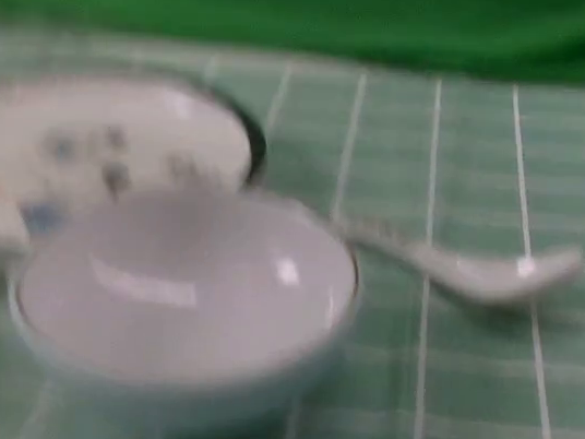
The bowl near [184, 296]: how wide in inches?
Measured across, the bowl near [184, 296] comes to 4.8 in.

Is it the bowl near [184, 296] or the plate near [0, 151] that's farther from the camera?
Between the plate near [0, 151] and the bowl near [184, 296], the one that lies farther from the camera is the plate.

